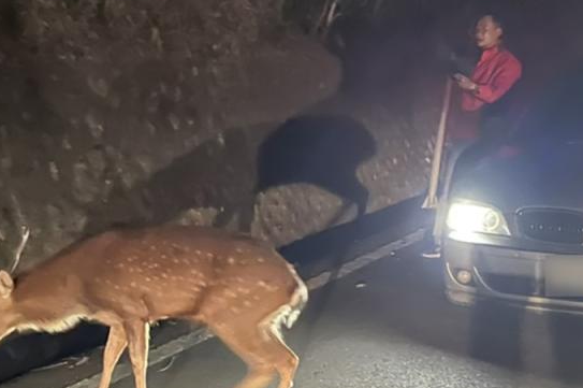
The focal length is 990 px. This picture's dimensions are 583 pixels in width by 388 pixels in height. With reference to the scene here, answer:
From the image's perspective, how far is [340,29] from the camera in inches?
564

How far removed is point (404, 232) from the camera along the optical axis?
10377 mm

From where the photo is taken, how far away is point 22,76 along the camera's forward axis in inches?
312

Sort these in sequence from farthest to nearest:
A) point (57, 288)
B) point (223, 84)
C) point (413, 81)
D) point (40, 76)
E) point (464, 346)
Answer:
1. point (413, 81)
2. point (223, 84)
3. point (40, 76)
4. point (464, 346)
5. point (57, 288)

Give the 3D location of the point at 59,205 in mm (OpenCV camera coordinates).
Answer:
(-1772, 93, 7636)

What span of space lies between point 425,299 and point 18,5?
4113 mm

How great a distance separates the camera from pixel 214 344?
255 inches

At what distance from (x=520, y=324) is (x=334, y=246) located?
119 inches

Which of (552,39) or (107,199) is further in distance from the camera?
(552,39)

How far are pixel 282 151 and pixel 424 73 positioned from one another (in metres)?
5.45

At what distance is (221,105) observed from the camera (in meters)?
10.5

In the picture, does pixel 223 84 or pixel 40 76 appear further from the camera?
pixel 223 84

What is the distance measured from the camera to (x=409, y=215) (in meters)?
11.5

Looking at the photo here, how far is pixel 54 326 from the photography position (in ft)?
17.4

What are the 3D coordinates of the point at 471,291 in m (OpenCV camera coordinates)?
(1.23, 0.67, 6.72)

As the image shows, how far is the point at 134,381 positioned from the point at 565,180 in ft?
10.4

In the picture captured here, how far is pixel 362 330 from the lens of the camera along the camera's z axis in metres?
6.81

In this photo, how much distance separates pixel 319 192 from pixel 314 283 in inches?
125

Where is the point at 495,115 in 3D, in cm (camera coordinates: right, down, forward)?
(174, -67, 844)

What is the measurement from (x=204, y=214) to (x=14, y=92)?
228 centimetres

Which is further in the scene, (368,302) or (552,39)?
(552,39)

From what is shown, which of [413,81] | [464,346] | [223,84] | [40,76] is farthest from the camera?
[413,81]

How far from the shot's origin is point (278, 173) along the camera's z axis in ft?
35.6
